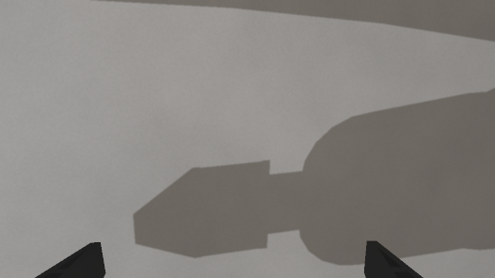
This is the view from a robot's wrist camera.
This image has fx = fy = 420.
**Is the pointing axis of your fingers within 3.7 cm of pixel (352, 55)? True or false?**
False.

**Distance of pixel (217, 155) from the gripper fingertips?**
3.6 cm.

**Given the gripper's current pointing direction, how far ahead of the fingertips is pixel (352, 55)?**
4.0 cm.

